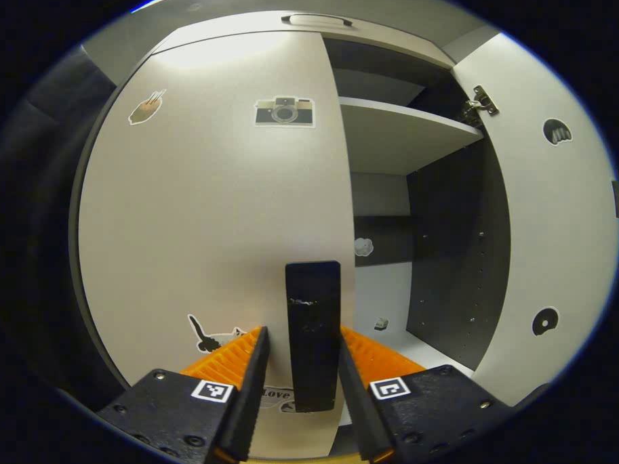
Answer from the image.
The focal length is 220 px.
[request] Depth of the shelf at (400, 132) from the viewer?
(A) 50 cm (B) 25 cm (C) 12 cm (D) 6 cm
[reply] (B)
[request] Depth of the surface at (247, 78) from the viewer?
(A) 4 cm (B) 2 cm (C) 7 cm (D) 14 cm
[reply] (D)
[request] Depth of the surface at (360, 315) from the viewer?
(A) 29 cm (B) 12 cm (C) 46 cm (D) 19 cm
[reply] (C)
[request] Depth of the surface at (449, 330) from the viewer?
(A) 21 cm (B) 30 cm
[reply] (B)
